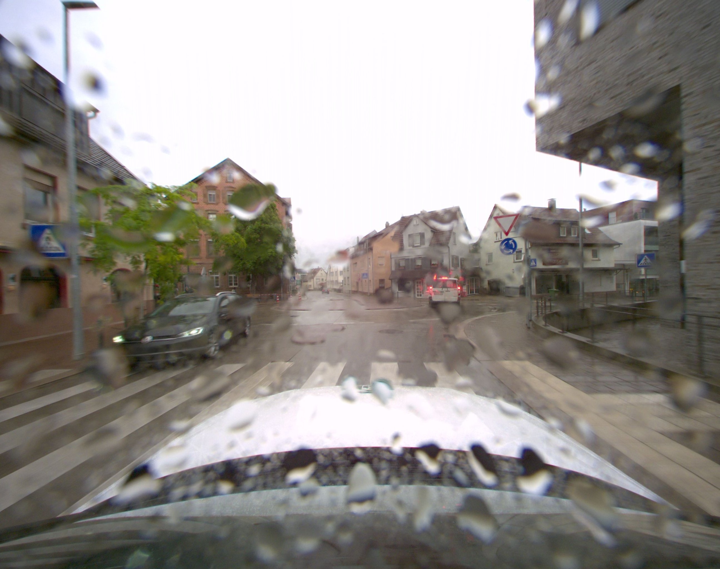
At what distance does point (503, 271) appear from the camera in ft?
98.8

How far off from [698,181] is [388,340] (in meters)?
7.14

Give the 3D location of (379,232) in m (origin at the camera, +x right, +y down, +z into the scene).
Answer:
(2.80, -9.42, 50.67)

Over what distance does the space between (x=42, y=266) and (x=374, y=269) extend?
1251 inches

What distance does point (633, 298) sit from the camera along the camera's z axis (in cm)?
1355

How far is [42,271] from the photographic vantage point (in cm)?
1115

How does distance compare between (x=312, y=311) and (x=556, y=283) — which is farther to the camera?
(x=556, y=283)

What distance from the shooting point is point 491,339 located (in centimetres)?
689

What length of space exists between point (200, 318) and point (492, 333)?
7.37 m

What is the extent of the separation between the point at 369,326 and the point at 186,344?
559cm

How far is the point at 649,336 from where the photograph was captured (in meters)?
9.81

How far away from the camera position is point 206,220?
961 cm

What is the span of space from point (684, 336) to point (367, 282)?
121ft

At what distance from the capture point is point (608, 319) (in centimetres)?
1265

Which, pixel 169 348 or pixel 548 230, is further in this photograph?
pixel 548 230

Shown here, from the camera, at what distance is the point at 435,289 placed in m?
16.0

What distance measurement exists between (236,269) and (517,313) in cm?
2513

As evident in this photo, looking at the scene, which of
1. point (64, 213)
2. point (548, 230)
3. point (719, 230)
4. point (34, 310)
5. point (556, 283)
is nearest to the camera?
point (719, 230)

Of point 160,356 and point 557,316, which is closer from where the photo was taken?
point 160,356

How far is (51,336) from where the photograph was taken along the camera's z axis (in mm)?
9266

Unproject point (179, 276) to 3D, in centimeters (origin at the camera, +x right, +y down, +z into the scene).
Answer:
(-684, -23, 990)

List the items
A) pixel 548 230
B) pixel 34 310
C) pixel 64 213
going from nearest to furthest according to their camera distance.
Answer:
pixel 34 310 < pixel 64 213 < pixel 548 230

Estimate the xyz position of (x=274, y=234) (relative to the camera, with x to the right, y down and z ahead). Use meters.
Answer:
(-9.59, -5.08, 28.55)
